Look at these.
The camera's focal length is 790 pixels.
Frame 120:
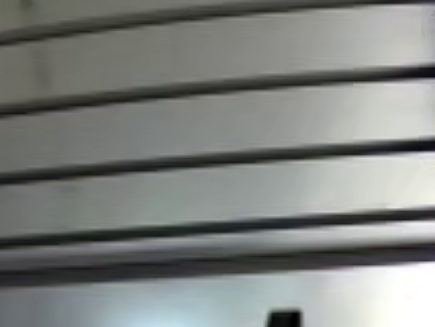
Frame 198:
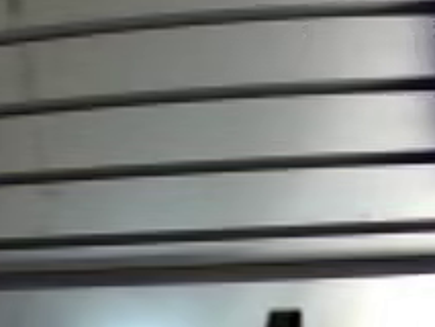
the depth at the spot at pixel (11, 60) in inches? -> 20.3
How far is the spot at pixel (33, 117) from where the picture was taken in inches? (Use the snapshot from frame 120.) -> 21.1
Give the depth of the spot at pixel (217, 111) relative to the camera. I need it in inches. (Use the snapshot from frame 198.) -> 20.1
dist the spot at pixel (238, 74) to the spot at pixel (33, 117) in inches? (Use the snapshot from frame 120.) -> 5.8
